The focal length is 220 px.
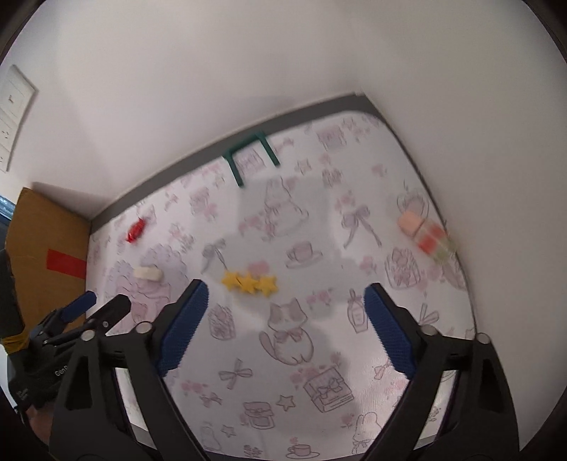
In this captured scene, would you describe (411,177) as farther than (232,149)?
No

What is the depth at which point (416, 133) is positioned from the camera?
176 mm

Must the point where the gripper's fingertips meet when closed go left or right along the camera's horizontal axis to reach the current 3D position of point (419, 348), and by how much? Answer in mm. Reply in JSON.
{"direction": "right", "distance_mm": 48}

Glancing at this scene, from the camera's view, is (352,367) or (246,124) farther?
(246,124)

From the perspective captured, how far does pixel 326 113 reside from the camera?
26.6cm

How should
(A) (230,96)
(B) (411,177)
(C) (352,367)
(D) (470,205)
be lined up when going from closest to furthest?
(D) (470,205)
(C) (352,367)
(B) (411,177)
(A) (230,96)

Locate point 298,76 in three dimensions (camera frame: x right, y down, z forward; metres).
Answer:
(0.020, -0.207, 0.247)

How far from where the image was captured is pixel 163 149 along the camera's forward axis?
29.8 cm

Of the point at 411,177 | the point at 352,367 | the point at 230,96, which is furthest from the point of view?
the point at 230,96

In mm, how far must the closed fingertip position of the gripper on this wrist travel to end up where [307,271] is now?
77

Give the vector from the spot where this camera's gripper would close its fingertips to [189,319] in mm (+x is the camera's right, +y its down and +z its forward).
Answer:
(-43, 4, -45)

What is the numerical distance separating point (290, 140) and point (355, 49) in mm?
158

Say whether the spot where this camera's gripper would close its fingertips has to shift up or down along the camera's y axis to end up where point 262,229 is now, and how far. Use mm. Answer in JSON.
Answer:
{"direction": "up", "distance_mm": 35}

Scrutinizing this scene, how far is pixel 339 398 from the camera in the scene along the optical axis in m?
0.150

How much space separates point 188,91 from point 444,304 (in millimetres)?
380

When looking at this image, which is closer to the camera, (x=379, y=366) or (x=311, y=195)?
(x=379, y=366)

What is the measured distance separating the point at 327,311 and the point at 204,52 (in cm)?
31.7

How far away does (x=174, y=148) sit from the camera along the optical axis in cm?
30.4

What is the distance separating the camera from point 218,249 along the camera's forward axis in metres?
0.238

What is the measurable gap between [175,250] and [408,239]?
0.268m

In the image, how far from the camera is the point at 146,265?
0.865 feet

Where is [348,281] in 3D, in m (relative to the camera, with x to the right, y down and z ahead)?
(0.059, 0.049, 0.189)

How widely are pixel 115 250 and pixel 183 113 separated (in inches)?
10.21

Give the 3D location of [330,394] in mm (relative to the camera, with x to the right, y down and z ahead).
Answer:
(42, 153, 154)

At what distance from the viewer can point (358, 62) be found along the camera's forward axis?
216 mm

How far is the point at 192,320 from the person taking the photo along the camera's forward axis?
86 millimetres

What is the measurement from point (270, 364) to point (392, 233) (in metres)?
0.172
